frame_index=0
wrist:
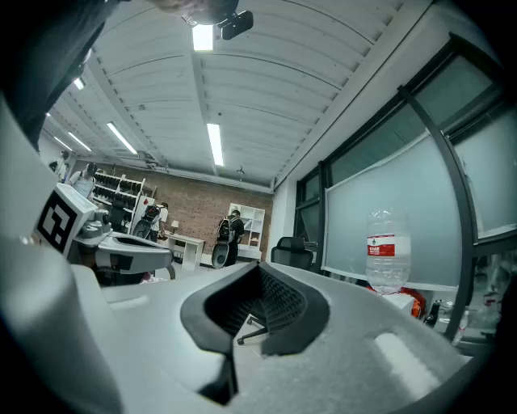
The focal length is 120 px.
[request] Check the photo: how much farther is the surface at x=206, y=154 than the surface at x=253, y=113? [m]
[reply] 1.08 metres
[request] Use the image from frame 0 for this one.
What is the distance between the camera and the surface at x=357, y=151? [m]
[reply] 1.34 metres
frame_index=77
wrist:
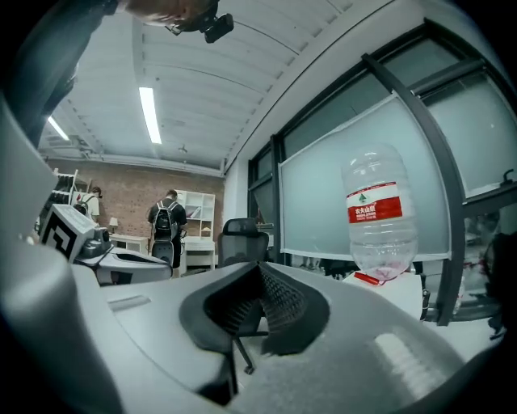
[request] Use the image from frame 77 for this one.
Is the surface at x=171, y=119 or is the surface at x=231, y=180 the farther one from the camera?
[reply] The surface at x=231, y=180
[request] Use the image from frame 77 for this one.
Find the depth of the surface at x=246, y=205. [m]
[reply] 2.39 metres
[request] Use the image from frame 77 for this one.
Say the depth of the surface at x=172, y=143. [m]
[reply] 2.18 metres
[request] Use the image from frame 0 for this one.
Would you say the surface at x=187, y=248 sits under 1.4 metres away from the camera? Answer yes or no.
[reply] No
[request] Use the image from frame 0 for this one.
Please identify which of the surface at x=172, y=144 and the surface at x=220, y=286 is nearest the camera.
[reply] The surface at x=220, y=286
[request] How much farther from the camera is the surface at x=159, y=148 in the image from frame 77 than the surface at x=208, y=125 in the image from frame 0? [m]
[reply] 0.75 metres
